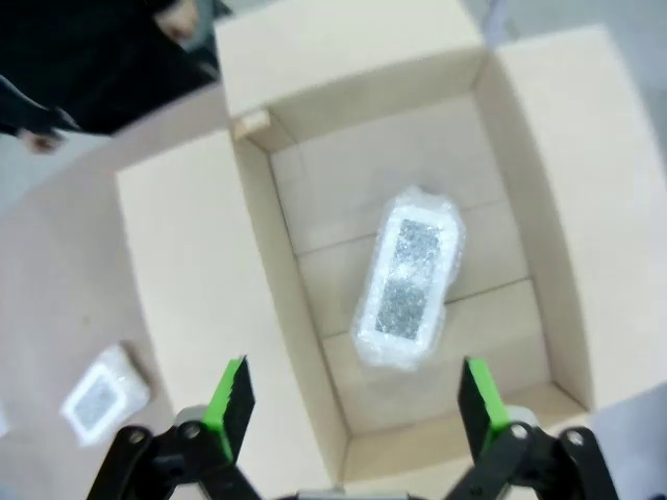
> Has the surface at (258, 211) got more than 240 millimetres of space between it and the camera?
Yes
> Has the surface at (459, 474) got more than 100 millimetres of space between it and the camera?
Yes
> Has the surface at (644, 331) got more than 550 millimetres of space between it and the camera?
No
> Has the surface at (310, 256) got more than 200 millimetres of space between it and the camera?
Yes
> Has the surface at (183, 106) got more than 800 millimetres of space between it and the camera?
No
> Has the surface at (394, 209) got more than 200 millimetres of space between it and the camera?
Yes
